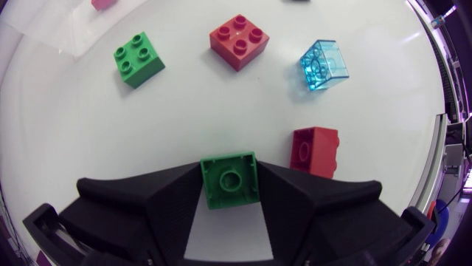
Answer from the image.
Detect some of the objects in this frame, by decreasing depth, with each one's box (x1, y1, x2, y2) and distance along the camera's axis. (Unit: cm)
red toy brick: [209, 15, 269, 71]; 10.5 cm
transparent blue toy brick: [300, 40, 349, 91]; 10.0 cm
red toy brick: [290, 127, 339, 179]; 8.8 cm

